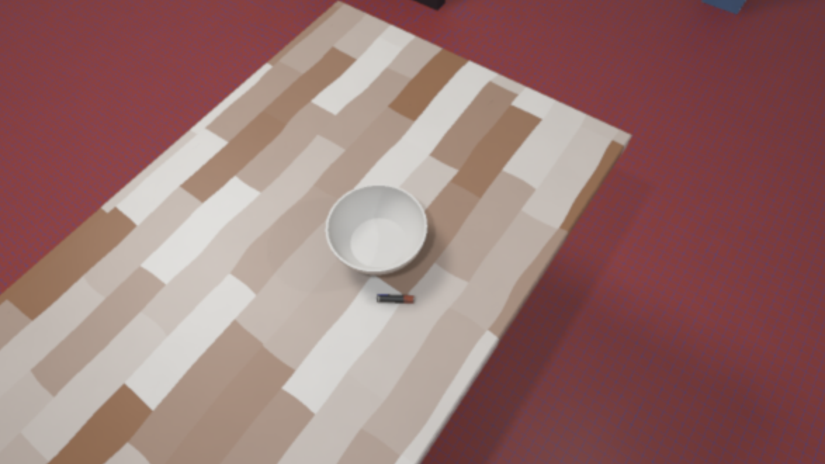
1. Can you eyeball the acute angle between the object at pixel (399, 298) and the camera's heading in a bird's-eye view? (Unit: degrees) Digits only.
86
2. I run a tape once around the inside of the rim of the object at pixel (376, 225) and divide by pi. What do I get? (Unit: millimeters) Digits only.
117
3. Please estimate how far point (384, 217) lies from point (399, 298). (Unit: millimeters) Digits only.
116
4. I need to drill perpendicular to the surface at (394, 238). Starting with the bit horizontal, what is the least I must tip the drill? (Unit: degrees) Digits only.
90
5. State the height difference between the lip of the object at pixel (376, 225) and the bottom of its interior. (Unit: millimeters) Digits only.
41
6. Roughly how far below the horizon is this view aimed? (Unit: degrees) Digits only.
60
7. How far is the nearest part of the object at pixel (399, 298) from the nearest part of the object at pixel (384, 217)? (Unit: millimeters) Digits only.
23
